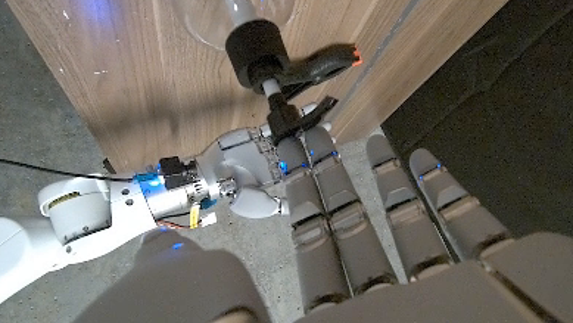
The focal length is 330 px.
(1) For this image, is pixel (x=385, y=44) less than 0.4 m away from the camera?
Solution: No
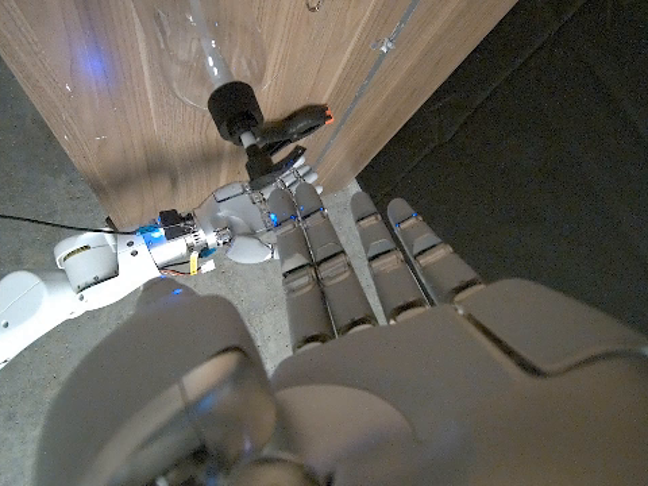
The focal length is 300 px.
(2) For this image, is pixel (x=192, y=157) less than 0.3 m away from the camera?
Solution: No
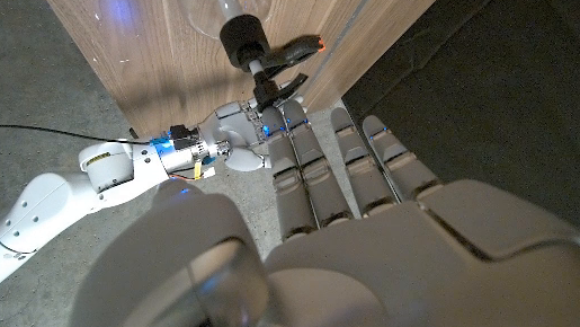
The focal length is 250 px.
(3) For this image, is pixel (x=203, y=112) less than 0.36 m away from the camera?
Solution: No
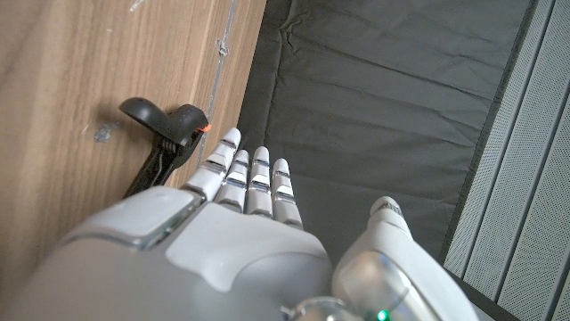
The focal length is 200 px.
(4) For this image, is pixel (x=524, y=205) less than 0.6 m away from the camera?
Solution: No
